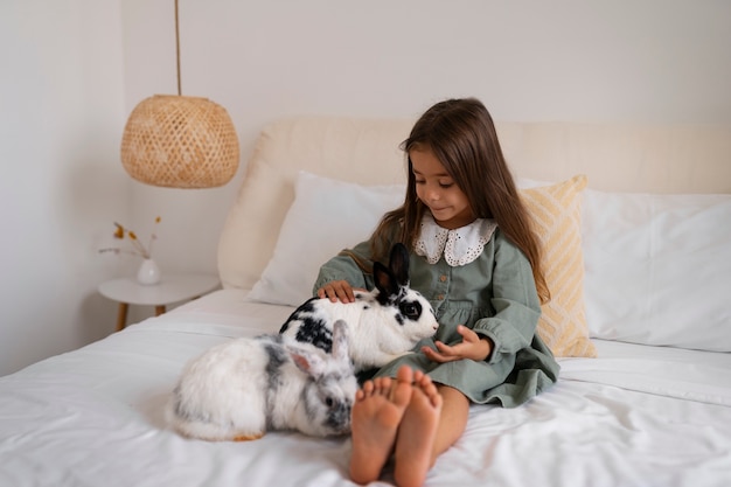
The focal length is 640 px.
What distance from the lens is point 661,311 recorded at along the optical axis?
1461mm

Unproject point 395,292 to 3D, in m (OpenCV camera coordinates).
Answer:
(0.06, 0.09, 1.21)

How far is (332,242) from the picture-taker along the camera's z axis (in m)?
1.67

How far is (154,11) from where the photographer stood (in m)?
2.26

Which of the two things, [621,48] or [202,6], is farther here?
[202,6]

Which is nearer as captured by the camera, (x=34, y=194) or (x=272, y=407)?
(x=272, y=407)

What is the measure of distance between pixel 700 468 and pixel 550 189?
72cm

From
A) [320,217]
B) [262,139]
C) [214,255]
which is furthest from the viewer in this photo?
[214,255]

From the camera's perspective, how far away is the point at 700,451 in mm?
990

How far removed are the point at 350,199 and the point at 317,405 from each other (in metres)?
0.81

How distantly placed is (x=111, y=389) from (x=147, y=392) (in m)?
0.07

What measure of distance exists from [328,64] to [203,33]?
48 centimetres

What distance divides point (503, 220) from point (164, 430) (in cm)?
77

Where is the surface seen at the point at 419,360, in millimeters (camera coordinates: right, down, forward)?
(101, 217, 1193)

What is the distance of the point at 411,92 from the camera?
2.01 m

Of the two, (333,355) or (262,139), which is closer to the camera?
(333,355)

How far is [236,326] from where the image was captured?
1.52 m

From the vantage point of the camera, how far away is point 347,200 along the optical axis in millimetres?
1711

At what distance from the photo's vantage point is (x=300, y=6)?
2.08m

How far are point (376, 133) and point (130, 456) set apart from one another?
46.9 inches

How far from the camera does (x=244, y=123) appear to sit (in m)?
2.23

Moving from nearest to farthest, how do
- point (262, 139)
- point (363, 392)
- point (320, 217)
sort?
point (363, 392), point (320, 217), point (262, 139)

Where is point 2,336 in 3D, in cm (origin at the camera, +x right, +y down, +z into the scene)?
(-111, 29, 196)
